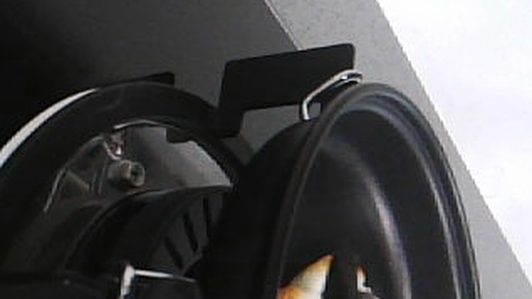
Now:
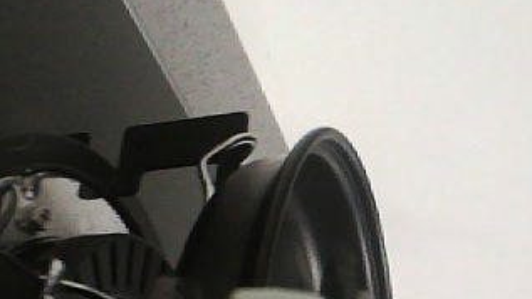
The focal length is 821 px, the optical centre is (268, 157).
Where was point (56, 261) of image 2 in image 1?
[127, 265]
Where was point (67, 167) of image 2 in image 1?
[161, 116]
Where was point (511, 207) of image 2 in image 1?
out of view
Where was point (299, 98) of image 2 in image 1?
out of view
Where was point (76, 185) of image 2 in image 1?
[165, 133]
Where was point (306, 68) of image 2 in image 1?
out of view
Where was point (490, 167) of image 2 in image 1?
out of view
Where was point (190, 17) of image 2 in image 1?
out of view
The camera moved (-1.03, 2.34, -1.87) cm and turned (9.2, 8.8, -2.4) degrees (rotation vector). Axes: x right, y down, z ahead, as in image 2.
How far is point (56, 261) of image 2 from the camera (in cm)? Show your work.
In image 1: (127, 265)
Lens distortion: small
With the camera's turn undone = (127, 265) rotated by (-9.2, -8.8, 2.4) degrees = (-23, 401)
Parallax in y = 401 − 261 = 140 px
Pixels from centre = 401 − 157 = 244 px
Depth = (focal length × move down − pixels from centre × move ahead) / parallax = (821 × 2.34 − 244 × (-1.87)) / 140 = (1921.14 − (-456.28)) / 140 = 2377.42 / 140 = 17.0 cm
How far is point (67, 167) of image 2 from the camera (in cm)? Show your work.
In image 1: (161, 116)
Lens distortion: small
With the camera's turn undone = (161, 116) rotated by (-9.2, -8.8, 2.4) degrees = (27, 242)
Parallax in y = 242 − 167 = 75 px
Pixels from centre = 242 − 157 = 85 px
Depth = (focal length × move down − pixels from centre × move ahead) / parallax = (821 × 2.34 − 85 × (-1.87)) / 75 = (1921.14 − (-158.95)) / 75 = 2080.09 / 75 = 27.7 cm
